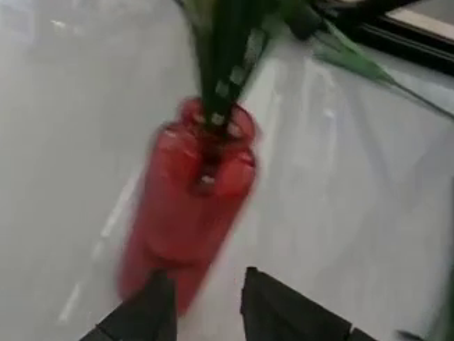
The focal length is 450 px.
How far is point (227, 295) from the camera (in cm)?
29.3
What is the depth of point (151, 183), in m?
0.205
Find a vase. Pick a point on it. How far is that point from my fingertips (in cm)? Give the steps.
Where the fingertips would meet: at (212, 289), depth ≈ 11.0 cm
Vase: at (199, 176), depth ≈ 18.9 cm
Forward = object depth − fingertip depth = 18.9 − 11.0 = 7.9 cm
Right of the fingertips ≈ 0.2 cm
Down from the fingertips ≈ -3.3 cm
Distance = √(forward² + right² + down²) = √(7.9² + 0.2² + (-3.3)²) = 8.6 cm
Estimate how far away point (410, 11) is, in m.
0.674
